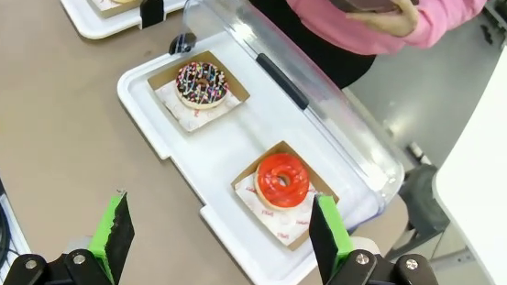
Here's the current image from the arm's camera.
A tool is carried from the red-glazed donut at (x=281, y=181) straight over to the rainbow-sprinkled chocolate donut at (x=202, y=85). Does it head left or right in the picture?
Answer:
left
From the camera's spot, on which side of the red-glazed donut at (x=281, y=181) should I tell someone to look for the rainbow-sprinkled chocolate donut at (x=202, y=85), right or left?
Answer:
left
If a horizontal line swept up the image from its bottom edge, which would it touch first, the rainbow-sprinkled chocolate donut at (x=202, y=85) or the red-glazed donut at (x=281, y=181)?
Answer:
the red-glazed donut
